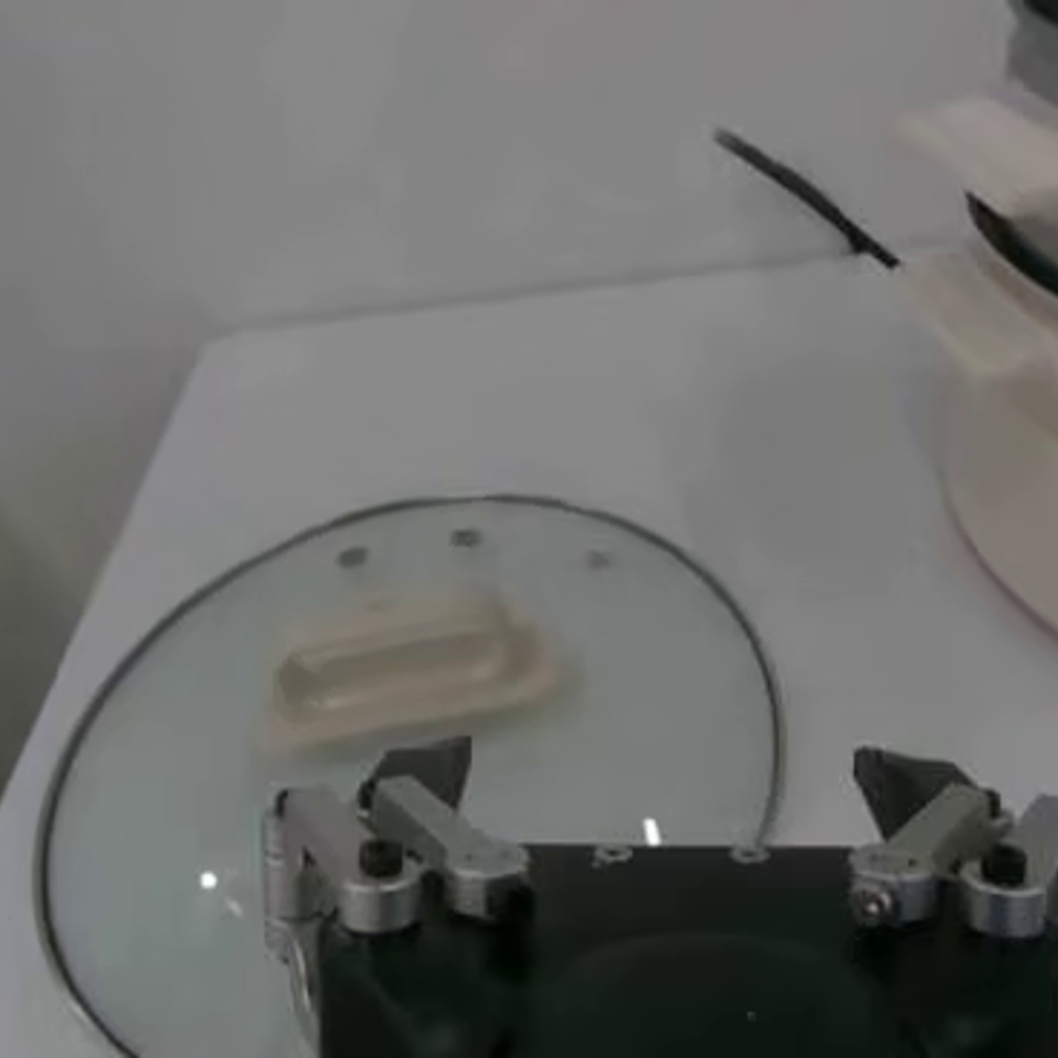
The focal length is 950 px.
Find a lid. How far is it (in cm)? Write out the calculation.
Pixel: (510, 622)
Edges: (42, 914), (728, 595)
Apparent size = √((728 - 42)² + (914 - 595)²) = 757 px
Real size ≈ 27.9 cm
Distance from the camera = focal length · real size / apparent size = 950 · 27.9 / 757 = 35.0 cm
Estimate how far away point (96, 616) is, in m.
0.438
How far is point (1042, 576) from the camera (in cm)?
37.9
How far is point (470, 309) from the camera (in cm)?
64.0
